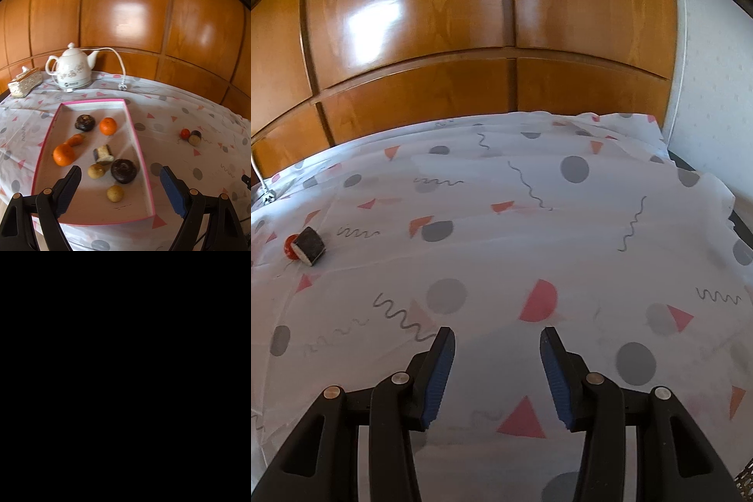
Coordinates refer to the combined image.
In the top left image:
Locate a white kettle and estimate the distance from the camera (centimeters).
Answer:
(72, 72), 38.0 centimeters

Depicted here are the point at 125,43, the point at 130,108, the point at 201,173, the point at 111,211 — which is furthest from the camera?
the point at 125,43

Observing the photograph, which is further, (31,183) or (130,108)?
(130,108)

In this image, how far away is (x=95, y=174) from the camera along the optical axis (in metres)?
0.173

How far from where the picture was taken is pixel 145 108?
0.370 m

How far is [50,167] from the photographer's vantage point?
0.614 feet

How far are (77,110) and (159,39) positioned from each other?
1.410 ft

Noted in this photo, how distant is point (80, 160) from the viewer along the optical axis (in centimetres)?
20.9

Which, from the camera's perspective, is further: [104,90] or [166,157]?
[104,90]

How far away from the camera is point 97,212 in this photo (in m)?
0.142

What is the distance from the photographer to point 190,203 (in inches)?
2.31

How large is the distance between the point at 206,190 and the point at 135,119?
25.5 cm

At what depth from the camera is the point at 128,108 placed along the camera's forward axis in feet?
1.184

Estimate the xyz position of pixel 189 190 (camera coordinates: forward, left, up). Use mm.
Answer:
(69, -49, -47)

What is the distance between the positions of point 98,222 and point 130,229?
50 millimetres

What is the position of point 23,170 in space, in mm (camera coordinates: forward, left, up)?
(166, 217, -91)

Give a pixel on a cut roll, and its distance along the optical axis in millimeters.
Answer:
(102, 153), 193 millimeters

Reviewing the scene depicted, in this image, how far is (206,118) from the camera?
1.278 feet

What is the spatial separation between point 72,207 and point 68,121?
215mm
